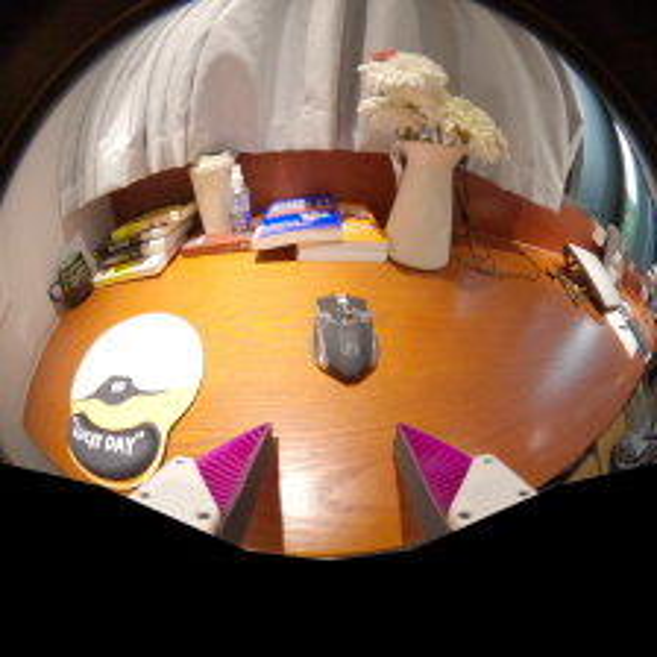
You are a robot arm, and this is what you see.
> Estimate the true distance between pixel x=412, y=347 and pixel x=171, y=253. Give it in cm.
around 46.2 cm
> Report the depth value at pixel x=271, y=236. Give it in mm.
around 380 mm
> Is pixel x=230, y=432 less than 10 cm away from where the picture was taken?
nope
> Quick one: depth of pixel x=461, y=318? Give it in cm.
around 32.6 cm
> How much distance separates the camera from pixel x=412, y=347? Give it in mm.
around 285 mm
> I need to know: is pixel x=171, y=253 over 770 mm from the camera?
nope
